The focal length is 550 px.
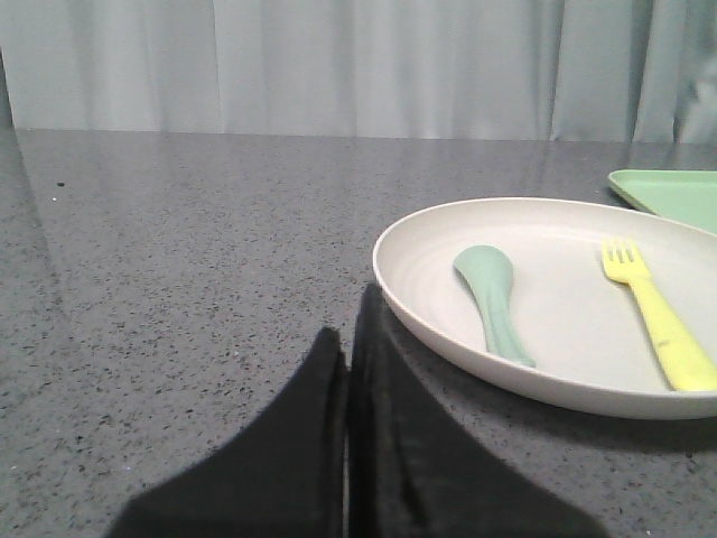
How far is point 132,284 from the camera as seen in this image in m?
0.34

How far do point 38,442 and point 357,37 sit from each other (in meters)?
0.61

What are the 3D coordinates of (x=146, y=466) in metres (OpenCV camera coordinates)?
(-0.080, 0.083, 0.208)

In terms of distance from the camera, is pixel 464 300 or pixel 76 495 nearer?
pixel 76 495

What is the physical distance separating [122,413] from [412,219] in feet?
0.69

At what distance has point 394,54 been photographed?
28.09 inches

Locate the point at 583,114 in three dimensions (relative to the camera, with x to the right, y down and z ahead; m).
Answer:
(0.296, -0.171, 0.733)

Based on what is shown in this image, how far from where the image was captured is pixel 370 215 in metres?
0.46

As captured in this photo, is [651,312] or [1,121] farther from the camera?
[1,121]

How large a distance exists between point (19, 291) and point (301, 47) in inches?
19.23

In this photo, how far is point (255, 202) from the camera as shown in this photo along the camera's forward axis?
49.2 centimetres

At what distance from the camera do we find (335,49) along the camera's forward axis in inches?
28.00

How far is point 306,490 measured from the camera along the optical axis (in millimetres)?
62

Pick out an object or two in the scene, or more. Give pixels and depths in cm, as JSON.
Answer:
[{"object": "yellow fork", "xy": [661, 319], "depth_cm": 28.3}, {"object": "green spoon", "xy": [493, 296], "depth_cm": 30.5}]

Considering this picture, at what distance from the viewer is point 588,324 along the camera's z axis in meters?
0.30

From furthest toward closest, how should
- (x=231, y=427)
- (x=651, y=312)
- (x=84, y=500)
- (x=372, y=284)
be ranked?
(x=372, y=284) > (x=651, y=312) > (x=231, y=427) > (x=84, y=500)

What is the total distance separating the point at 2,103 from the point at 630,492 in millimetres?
847

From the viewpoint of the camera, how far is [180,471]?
0.20 metres
